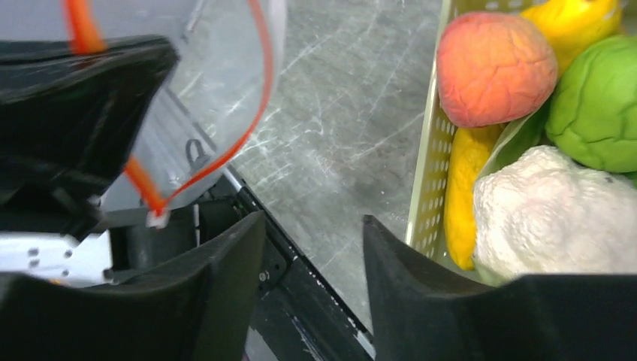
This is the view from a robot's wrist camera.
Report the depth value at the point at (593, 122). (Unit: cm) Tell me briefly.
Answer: Estimated at 16.1 cm.
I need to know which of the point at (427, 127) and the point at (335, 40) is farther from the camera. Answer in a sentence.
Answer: That would be the point at (335, 40).
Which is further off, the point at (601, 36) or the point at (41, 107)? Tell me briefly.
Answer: Farther: the point at (601, 36)
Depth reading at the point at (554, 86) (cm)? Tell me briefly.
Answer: Estimated at 18.2 cm.
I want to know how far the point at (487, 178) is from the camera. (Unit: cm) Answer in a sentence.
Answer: I'd say 19.6 cm.
